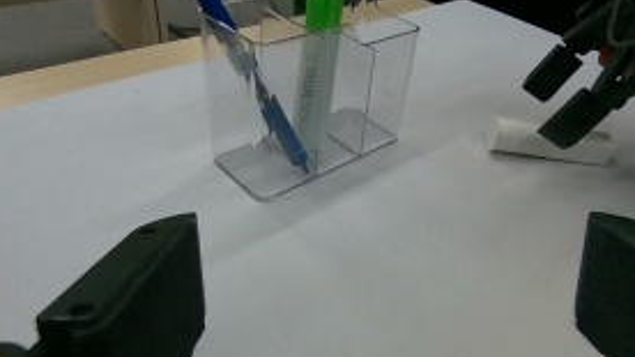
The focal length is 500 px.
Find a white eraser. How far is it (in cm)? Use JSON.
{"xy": [511, 134], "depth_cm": 36.1}
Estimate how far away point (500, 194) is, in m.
0.339
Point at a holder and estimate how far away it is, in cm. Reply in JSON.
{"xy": [307, 88], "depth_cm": 27.9}
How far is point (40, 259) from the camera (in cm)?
25.8
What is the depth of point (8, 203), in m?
0.286
